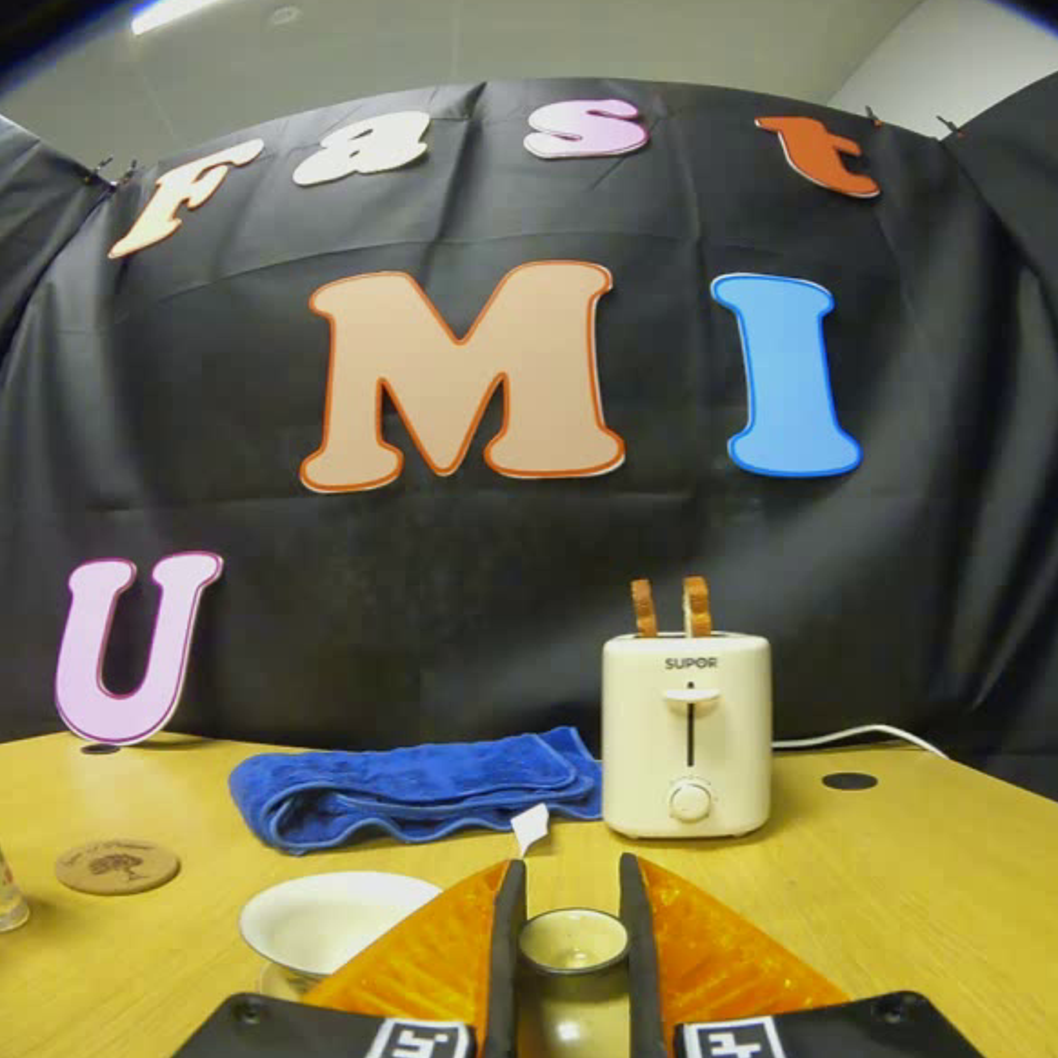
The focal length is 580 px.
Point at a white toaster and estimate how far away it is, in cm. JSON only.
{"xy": [689, 684], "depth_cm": 40.9}
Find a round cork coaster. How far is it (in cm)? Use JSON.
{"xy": [115, 866], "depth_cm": 26.8}
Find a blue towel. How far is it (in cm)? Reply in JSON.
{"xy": [413, 793], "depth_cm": 46.7}
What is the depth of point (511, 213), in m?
0.63
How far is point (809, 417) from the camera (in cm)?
62.8
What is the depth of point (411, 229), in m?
0.63
